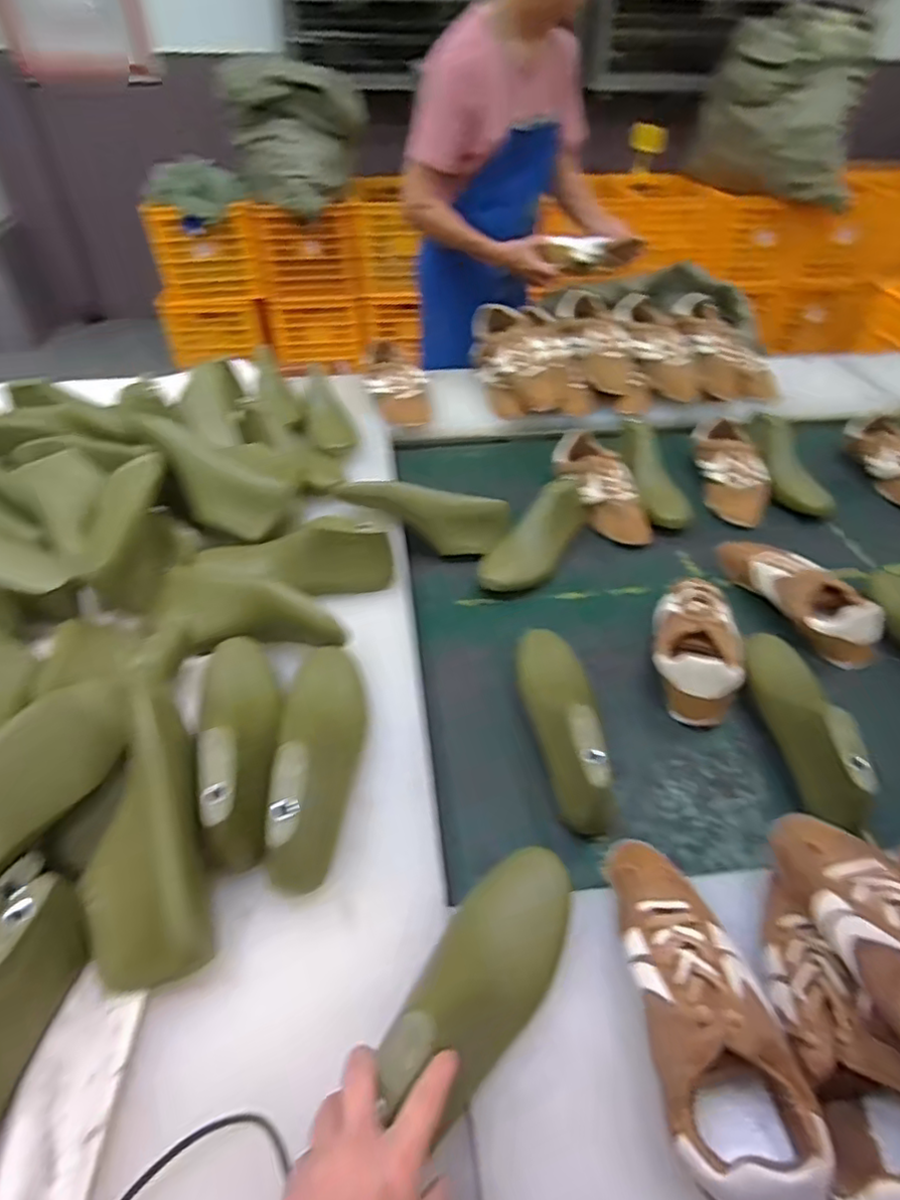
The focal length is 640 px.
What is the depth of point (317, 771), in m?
0.565
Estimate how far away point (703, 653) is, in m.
0.729
